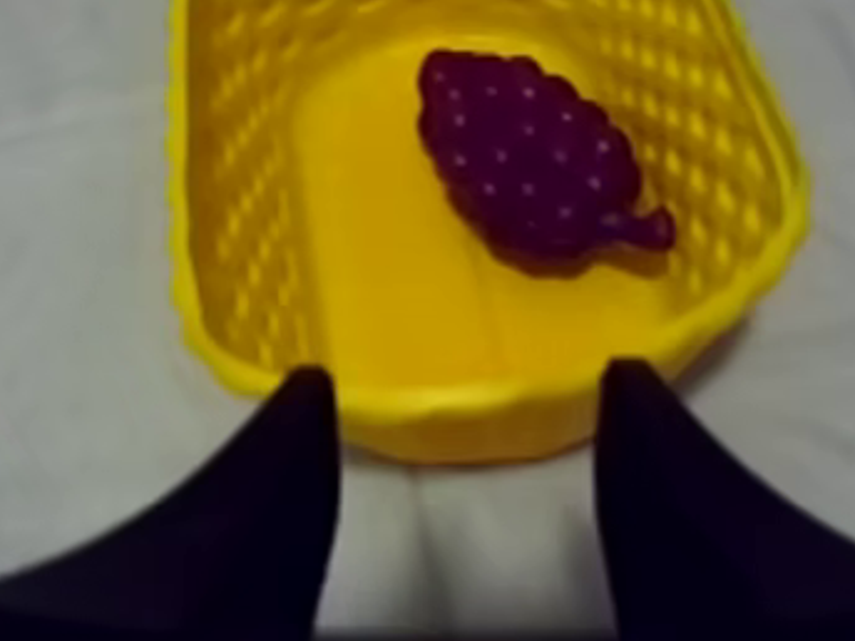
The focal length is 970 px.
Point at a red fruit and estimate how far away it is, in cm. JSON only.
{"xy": [533, 152], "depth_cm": 34.1}
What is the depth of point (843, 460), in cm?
32.1
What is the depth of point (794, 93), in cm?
40.7
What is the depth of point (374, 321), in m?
0.355
